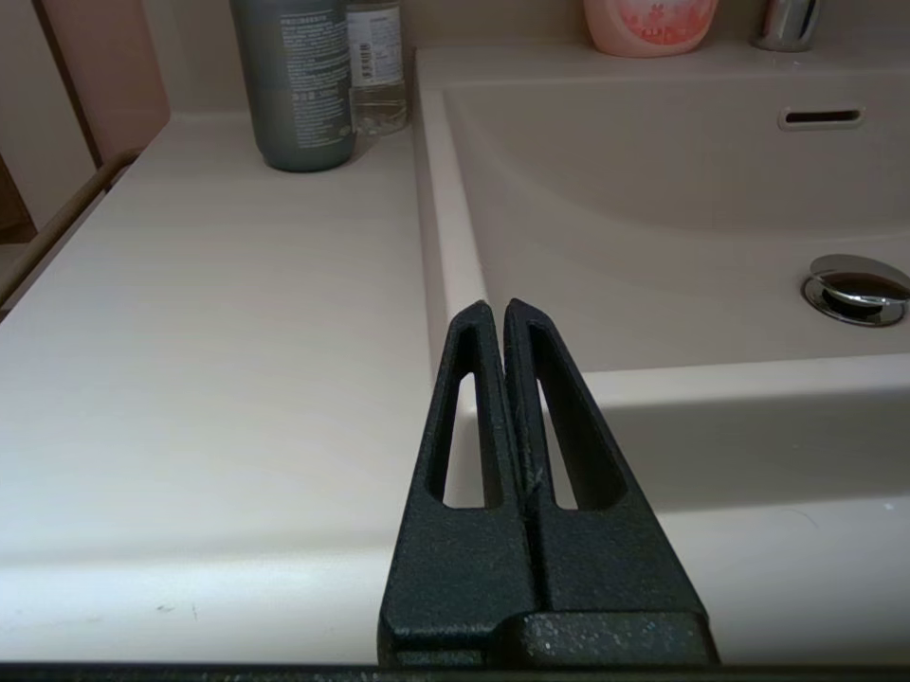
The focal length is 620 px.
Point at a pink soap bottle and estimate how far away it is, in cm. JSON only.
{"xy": [655, 34], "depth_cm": 47.5}
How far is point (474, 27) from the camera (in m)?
0.53
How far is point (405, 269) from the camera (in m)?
0.35
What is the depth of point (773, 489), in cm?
19.6
